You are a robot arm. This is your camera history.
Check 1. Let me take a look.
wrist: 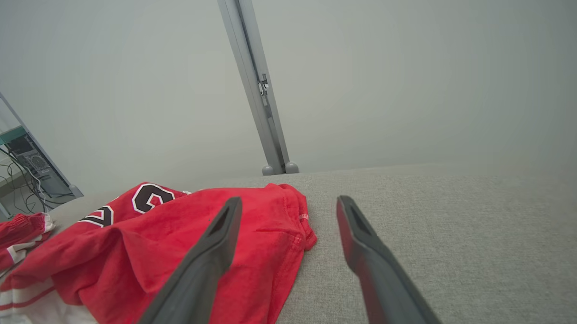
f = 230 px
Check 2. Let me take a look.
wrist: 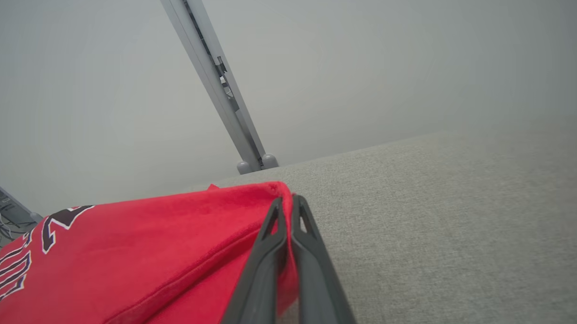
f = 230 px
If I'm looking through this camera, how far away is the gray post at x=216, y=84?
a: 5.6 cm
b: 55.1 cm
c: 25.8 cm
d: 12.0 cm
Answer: b: 55.1 cm
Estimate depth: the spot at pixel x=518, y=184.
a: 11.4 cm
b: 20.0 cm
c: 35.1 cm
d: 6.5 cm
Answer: b: 20.0 cm
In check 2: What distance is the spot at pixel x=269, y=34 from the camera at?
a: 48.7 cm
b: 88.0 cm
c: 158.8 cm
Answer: a: 48.7 cm
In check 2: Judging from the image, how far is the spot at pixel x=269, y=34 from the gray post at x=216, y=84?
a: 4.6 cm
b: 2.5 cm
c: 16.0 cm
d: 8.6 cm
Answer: c: 16.0 cm
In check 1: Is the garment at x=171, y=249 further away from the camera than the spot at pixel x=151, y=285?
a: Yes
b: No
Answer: a: Yes
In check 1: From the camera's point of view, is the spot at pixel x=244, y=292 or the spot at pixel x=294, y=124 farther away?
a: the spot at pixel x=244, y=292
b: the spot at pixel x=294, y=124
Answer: b: the spot at pixel x=294, y=124
